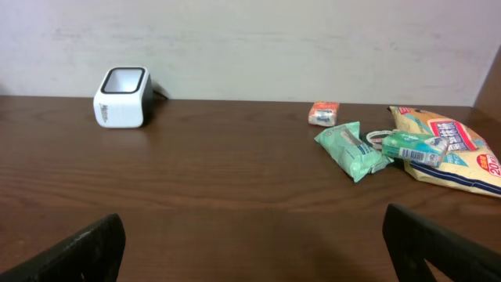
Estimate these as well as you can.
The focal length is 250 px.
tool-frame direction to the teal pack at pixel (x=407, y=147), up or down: down
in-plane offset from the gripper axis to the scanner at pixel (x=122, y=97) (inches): left: 9.2 and down: 2.0
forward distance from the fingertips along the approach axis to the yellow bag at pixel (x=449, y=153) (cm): 25.5
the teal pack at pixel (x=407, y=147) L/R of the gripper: right
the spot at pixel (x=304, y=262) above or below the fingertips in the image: below
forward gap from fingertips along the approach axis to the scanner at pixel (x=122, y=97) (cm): 37.9
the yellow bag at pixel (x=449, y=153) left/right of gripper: right
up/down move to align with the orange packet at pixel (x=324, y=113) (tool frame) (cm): down: 9.0
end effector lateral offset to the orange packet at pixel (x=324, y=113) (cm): right: 14.7
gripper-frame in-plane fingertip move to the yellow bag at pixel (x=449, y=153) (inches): right: 11.5 and down: 3.9
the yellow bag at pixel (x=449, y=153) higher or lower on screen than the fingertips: higher
